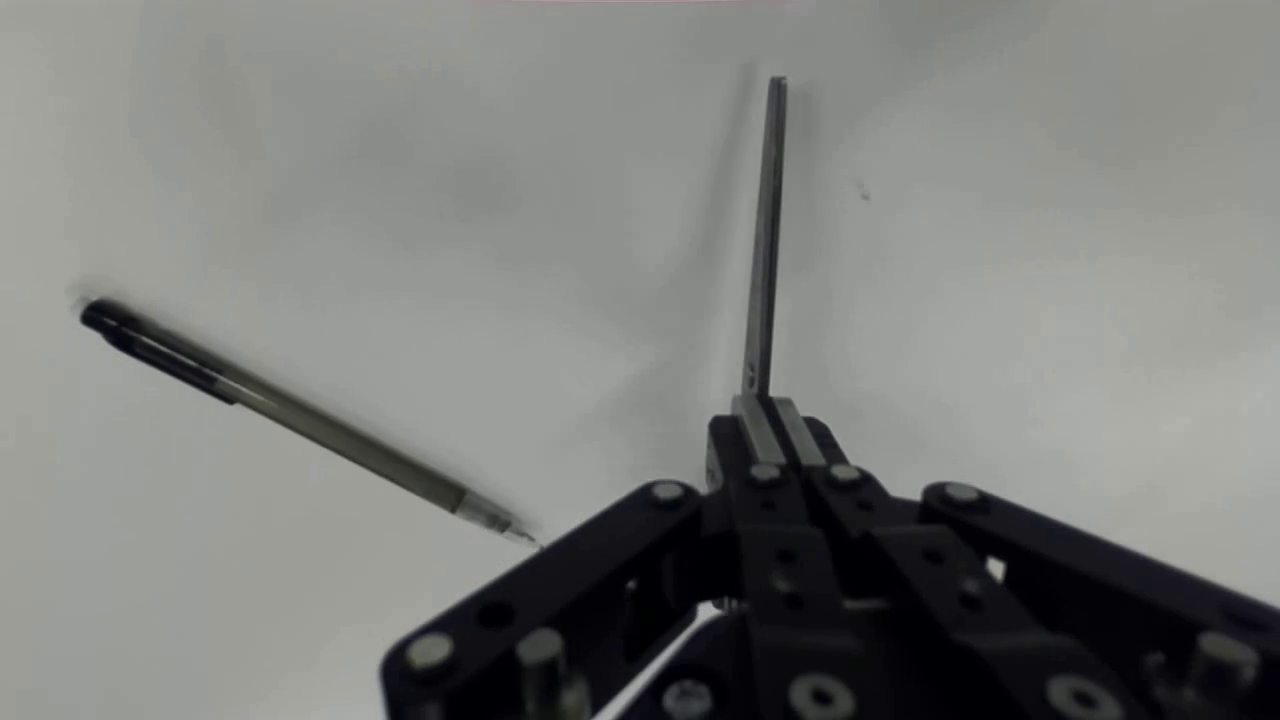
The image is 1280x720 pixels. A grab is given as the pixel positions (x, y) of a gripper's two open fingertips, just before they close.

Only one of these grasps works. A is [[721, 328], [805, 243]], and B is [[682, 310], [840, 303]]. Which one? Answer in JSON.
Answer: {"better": "B", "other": "slips"}

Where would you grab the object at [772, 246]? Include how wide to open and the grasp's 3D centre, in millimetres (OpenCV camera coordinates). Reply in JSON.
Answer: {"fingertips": [[702, 292], [823, 283]], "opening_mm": 31, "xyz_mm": [35, -19, 179]}

